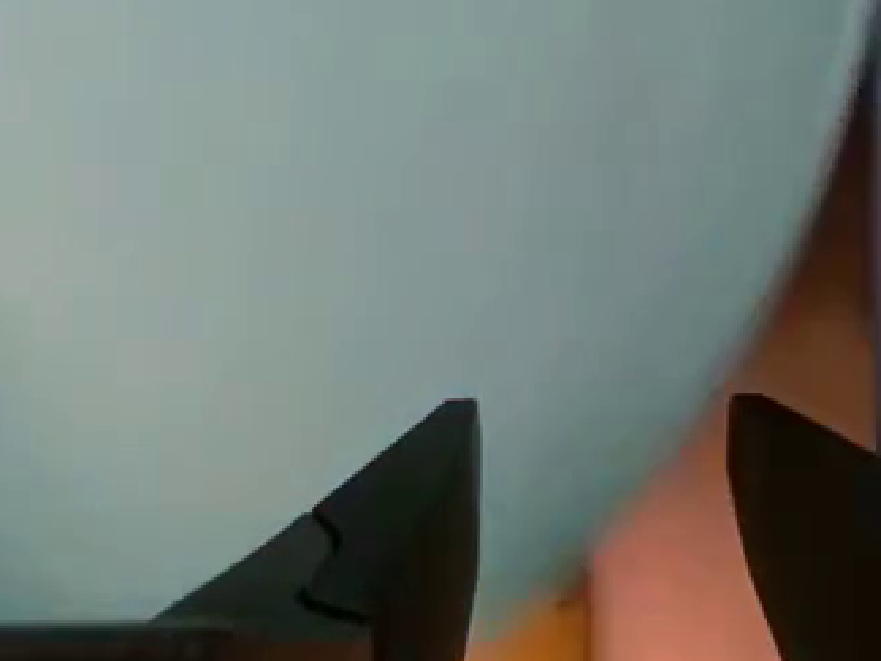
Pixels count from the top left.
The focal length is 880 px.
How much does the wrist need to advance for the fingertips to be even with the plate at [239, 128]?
53 mm.
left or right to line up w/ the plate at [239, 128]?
Left.
